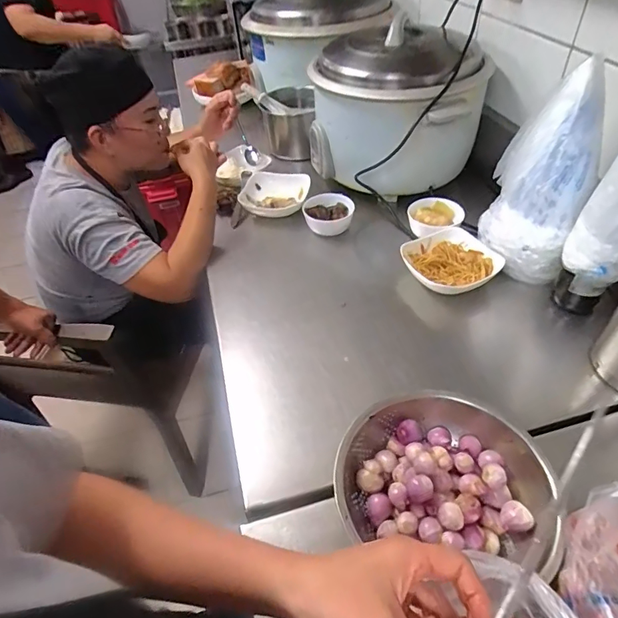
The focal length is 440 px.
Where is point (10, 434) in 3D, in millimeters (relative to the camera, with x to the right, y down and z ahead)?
(-185, 78, 271)

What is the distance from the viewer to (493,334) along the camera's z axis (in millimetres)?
805

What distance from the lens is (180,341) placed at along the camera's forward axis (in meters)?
1.16

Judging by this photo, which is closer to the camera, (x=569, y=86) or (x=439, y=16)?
(x=569, y=86)

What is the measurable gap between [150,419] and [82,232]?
0.61 metres

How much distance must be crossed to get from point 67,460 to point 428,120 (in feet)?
2.63

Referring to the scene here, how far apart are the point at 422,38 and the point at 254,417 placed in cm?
84.2

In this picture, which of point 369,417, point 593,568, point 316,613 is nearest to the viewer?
point 316,613

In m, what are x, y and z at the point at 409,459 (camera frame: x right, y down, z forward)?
(0.120, 0.179, 0.519)

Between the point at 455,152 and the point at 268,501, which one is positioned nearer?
the point at 268,501

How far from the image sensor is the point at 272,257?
0.93 meters

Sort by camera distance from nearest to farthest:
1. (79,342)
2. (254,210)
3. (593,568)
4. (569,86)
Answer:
(593,568) < (569,86) < (79,342) < (254,210)

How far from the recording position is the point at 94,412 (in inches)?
46.11

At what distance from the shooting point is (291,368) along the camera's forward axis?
0.67 m

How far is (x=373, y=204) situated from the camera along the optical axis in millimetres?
1032

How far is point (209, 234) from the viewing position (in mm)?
920

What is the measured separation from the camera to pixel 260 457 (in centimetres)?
57.8

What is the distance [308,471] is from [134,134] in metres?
0.70

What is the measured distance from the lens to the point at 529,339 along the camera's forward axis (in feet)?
2.61

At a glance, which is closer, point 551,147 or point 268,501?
point 268,501

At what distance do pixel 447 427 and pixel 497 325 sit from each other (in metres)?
0.32

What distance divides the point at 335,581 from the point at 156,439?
1.05 metres

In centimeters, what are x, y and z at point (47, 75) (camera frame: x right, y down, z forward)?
(-49.3, -44.1, 82.6)
